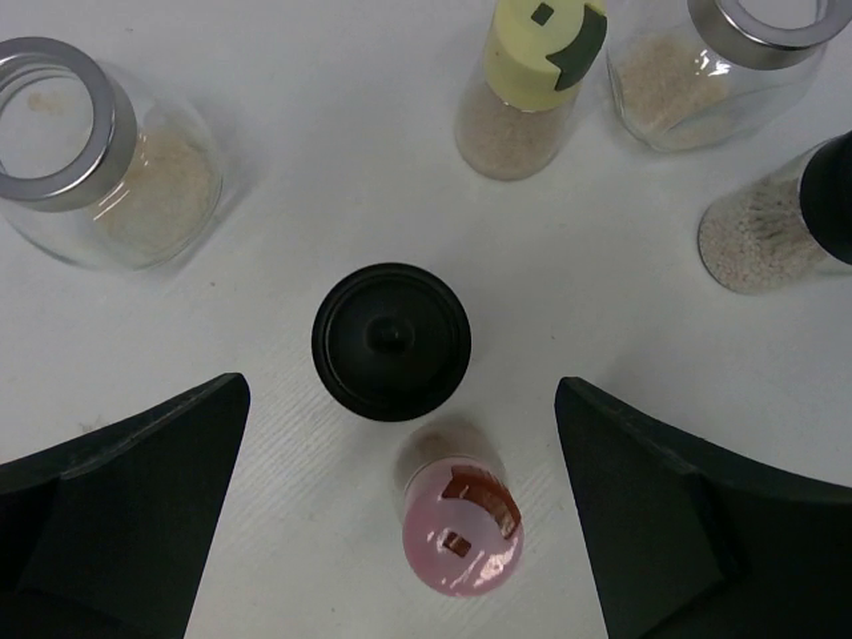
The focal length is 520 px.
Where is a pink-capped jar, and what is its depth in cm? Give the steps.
Location: (462, 533)
Edges: (402, 517), (512, 499)
Span in pixels = √((512 − 402)² + (517 − 499)²) = 111 px
Real span ≈ 4.3 cm
Distance from the camera = focal length × real span / span in pixels = 520 × 4.3 / 111 = 20.1 cm
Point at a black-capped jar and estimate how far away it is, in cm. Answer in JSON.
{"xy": [392, 341], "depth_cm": 19.1}
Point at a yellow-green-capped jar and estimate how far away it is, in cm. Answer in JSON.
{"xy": [533, 67], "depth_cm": 21.2}
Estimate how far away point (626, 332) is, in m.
0.308
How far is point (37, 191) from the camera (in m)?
0.210
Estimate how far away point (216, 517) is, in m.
0.132
